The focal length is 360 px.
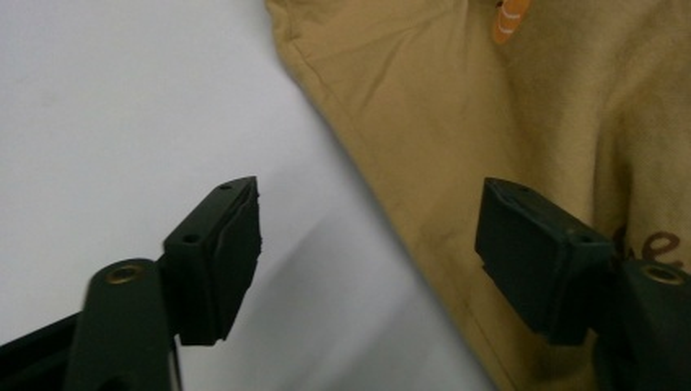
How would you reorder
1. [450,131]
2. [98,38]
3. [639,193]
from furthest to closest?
[98,38], [450,131], [639,193]

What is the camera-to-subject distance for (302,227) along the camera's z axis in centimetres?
12.5

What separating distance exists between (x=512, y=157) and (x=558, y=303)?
8.1cm

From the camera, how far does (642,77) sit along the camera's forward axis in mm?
114

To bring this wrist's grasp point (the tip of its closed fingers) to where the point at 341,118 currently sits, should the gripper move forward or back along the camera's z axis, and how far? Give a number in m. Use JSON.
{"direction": "forward", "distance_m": 0.032}

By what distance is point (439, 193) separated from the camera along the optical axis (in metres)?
0.130

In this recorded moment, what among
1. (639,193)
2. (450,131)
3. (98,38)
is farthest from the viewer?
(98,38)

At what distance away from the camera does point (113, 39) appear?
16.9cm

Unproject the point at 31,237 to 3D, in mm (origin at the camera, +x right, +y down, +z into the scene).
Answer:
(-110, 14, 123)

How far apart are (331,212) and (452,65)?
0.294 ft

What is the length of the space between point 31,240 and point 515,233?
0.155 meters

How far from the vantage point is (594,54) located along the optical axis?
12.0 centimetres

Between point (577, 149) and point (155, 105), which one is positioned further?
point (155, 105)

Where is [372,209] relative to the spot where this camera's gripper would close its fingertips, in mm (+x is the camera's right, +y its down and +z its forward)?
(0, -3, 14)

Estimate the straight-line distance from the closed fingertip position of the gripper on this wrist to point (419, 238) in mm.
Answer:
19

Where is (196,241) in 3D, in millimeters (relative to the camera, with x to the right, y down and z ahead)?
(-28, 9, 67)

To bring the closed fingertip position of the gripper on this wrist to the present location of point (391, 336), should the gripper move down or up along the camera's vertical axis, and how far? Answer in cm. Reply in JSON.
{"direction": "down", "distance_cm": 3.6}

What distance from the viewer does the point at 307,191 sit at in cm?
13.1

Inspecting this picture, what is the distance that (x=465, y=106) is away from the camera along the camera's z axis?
149 mm

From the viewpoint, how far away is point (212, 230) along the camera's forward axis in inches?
2.79

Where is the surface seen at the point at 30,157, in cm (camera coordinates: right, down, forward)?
(-12.5, -1.5, 13.9)

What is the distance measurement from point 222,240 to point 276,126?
82 mm

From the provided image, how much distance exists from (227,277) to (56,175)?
0.352 ft

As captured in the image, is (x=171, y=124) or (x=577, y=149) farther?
(x=171, y=124)

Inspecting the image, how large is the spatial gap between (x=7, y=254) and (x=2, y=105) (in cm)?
7.3

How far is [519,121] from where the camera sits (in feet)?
0.474

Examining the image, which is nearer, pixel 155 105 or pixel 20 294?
pixel 20 294
